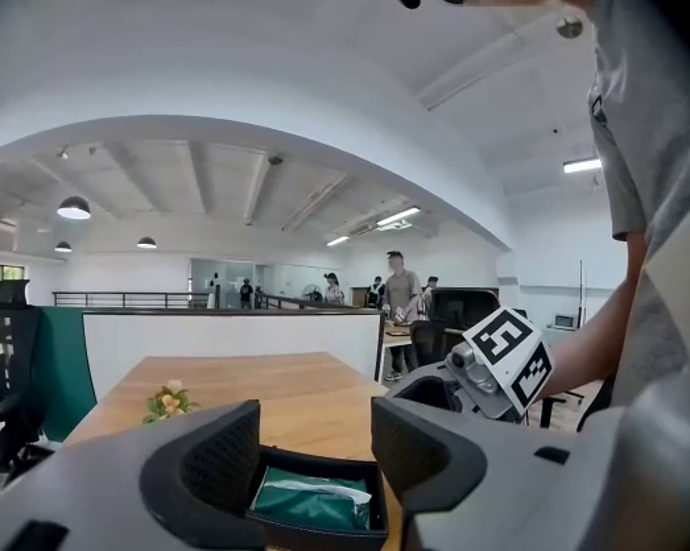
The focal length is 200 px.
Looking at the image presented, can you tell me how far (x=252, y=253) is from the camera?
547.3 cm

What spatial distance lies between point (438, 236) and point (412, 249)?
0.75m

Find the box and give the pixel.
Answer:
(323, 538)

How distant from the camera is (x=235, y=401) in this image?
1.609 ft

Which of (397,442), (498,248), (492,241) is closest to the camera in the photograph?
(397,442)

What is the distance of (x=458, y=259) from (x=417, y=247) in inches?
43.67

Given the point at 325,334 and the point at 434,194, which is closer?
the point at 325,334

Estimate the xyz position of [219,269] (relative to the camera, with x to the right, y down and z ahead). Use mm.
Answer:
(-3573, -245, 5038)

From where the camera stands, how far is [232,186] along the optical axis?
13.904ft

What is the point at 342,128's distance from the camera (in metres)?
1.45

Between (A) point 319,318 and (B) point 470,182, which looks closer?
(A) point 319,318

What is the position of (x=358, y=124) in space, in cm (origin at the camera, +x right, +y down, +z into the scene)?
(14.6, -131.0, 155.1)

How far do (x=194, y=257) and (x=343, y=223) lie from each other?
4435 mm

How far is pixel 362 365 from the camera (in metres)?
1.35

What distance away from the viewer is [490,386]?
160mm

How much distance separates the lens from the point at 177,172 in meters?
3.16

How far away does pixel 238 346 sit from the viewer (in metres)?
0.91

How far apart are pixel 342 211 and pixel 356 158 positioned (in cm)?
395.6
